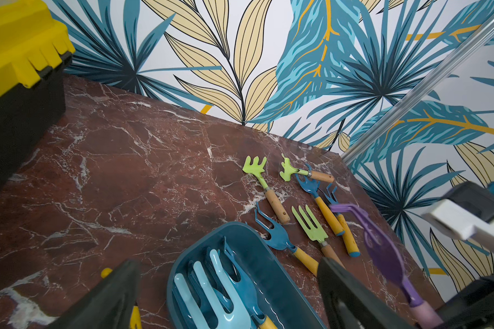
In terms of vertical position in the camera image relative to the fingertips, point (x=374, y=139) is further up.
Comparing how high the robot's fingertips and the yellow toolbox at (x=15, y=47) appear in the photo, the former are lower.
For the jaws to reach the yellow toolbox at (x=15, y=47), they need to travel 248 mm left, 98 mm up and 191 mm forward.
